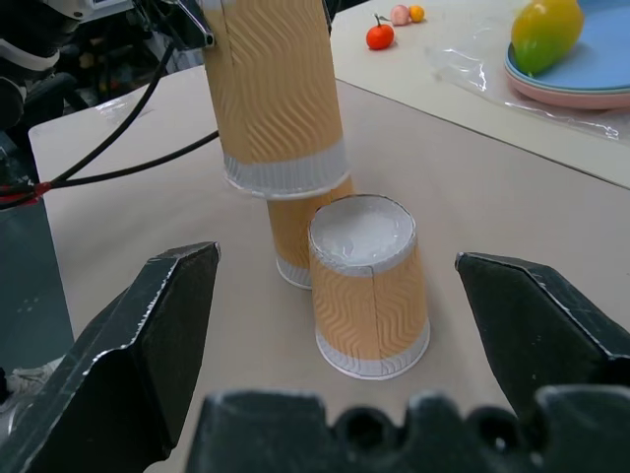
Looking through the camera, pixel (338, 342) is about 21 centimetres away.
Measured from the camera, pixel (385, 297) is 18 centimetres away.
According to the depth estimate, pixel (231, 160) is 19 centimetres from the camera.
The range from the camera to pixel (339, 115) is 18 centimetres.
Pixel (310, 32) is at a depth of 16 centimetres.
